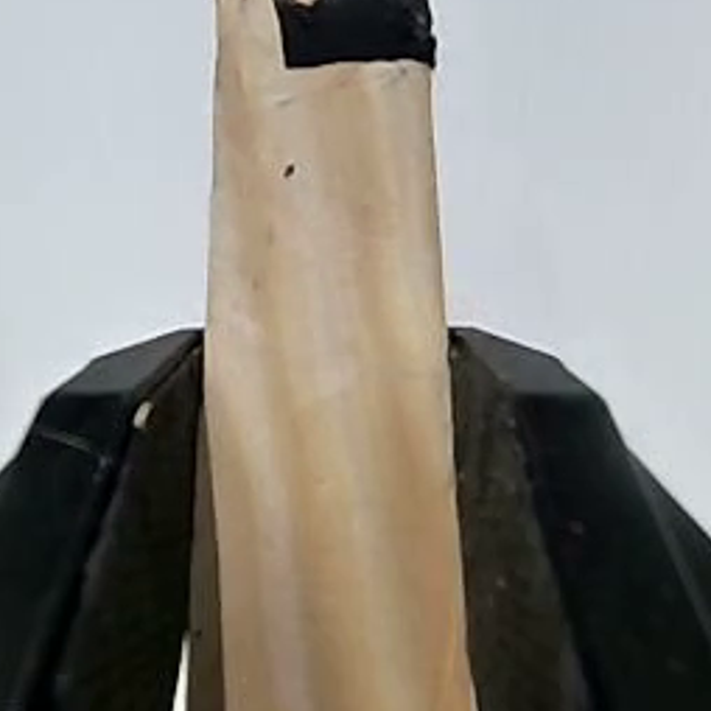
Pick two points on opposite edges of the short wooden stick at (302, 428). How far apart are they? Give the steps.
Actual size ≈ 2.7 cm
Edges: (204, 425), (453, 433)
Size in pixels = √((453 − 204)² + (433 − 425)²) = 249 px
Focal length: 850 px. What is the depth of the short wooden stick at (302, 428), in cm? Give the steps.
Distance = focal length × actual size ÷ size in pixels = 850 × 2.7 ÷ 249 = 9.2 cm
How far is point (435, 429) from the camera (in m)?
0.090
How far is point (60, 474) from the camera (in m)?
0.068
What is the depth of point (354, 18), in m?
0.107
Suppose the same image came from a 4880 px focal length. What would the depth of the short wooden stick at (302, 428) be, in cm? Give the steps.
Distance = focal length × actual size ÷ size in pixels = 4880 × 2.7 ÷ 249 = 52.9 cm
